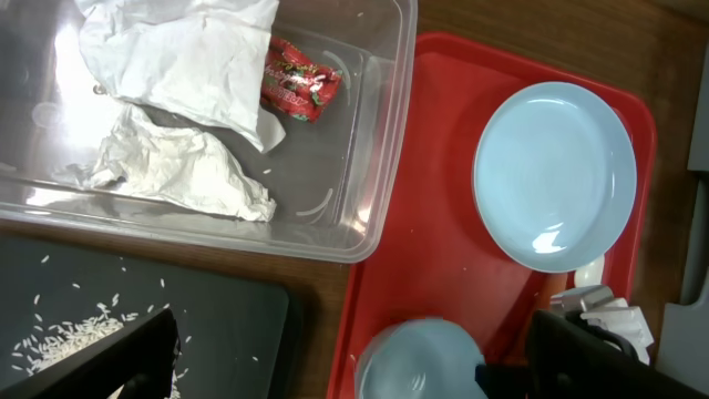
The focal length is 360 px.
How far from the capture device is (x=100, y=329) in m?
0.284

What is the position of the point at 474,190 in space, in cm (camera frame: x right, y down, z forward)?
(11.3, -1.0, 33.9)

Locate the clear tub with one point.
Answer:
(377, 166)

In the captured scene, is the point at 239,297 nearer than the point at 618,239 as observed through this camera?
Yes

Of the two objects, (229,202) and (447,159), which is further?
(447,159)

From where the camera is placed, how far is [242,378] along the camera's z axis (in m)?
0.306

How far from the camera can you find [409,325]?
31.0 centimetres

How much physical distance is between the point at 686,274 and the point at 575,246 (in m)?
0.161

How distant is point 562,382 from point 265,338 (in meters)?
0.272

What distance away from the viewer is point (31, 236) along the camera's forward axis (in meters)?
0.277

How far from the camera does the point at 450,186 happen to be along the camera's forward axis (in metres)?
0.345

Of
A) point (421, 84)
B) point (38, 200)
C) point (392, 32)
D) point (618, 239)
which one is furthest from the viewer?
point (618, 239)

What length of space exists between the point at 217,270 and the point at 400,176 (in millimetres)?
181

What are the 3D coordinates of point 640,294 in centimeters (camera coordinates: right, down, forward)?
(31.9, 10.4, 39.6)

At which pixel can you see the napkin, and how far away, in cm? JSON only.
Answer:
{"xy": [177, 67], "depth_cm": 25.3}

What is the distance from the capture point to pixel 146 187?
263 mm

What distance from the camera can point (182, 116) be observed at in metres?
0.282

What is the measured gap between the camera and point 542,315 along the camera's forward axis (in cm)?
8.9

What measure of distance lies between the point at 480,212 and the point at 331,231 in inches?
5.51
